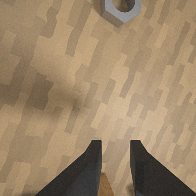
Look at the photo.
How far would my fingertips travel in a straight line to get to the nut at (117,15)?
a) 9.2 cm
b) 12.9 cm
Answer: b) 12.9 cm
